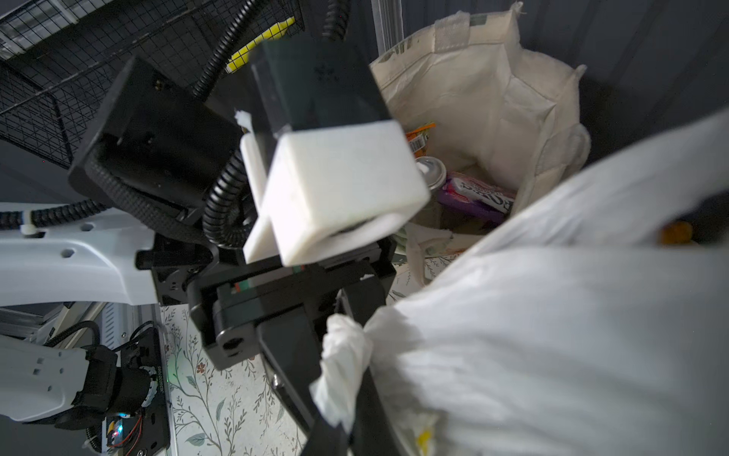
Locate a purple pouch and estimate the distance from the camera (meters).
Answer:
(477, 198), 0.324 meters

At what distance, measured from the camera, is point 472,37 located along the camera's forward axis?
0.991ft

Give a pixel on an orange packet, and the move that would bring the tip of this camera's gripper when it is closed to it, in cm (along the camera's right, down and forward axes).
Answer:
(420, 136), offset (10.4, -17.2, 29.0)

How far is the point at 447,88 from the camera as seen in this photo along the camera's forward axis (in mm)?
359

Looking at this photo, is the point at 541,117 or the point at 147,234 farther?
the point at 541,117

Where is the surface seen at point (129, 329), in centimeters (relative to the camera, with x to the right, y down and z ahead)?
(-44.5, 20.2, 51.3)

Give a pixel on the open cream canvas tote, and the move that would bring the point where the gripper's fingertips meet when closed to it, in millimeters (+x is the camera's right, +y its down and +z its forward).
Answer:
[493, 99], offset (187, -201, 240)

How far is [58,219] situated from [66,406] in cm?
30.9

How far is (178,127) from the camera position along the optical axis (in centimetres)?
12.0

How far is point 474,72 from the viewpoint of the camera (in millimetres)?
332

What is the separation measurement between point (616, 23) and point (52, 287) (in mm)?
562

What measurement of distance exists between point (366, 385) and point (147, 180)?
12.7 cm

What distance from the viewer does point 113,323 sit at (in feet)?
1.745

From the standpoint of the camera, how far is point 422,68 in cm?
33.1

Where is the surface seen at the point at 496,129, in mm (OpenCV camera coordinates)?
(198, -119, 348)

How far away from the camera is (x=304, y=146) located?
50 mm

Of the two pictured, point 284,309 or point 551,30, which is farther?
point 551,30

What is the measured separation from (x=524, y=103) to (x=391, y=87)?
5.85 inches

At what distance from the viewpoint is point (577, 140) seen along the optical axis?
0.675ft

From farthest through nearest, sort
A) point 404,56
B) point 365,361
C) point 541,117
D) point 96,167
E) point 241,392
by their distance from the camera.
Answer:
point 241,392, point 404,56, point 541,117, point 96,167, point 365,361
